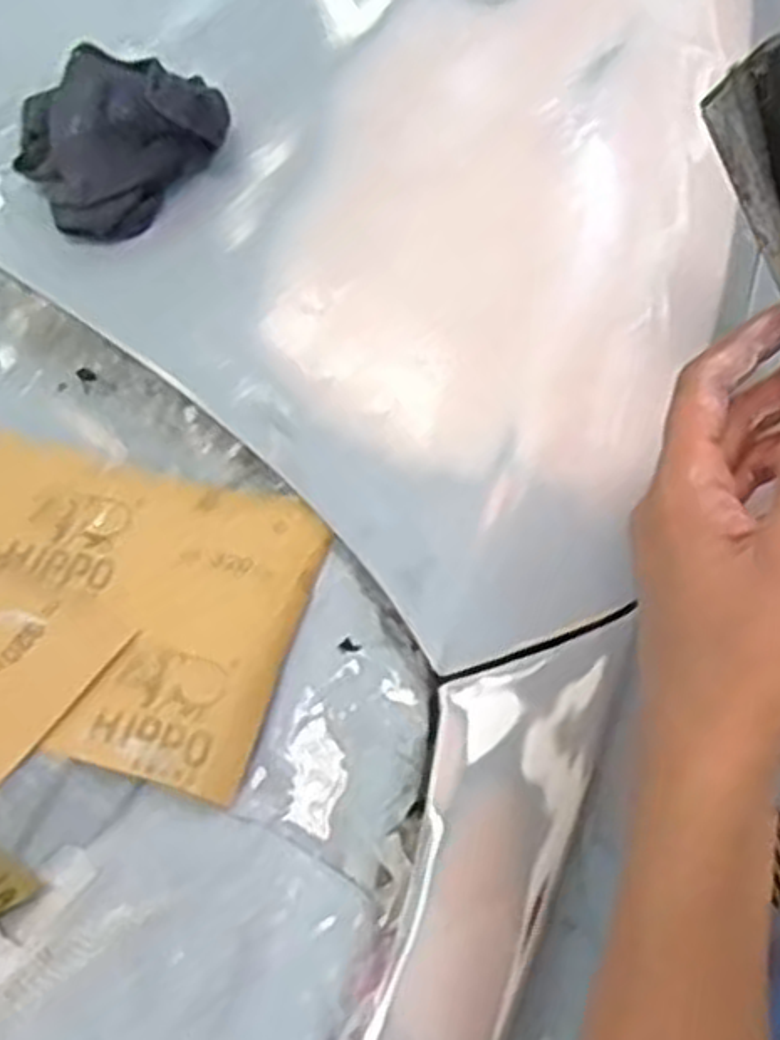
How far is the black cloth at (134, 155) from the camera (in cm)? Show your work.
Edges: (196, 76), (56, 229)
Actual size: about 10.4 cm
Size in pixels = sqrt((196 - 56)^2 + (229 - 76)^2) = 207 px
Focal length: about 1100 px
Depth = focal length * actual size / size in pixels = 1100 * 10.4 / 207 = 55.3 cm
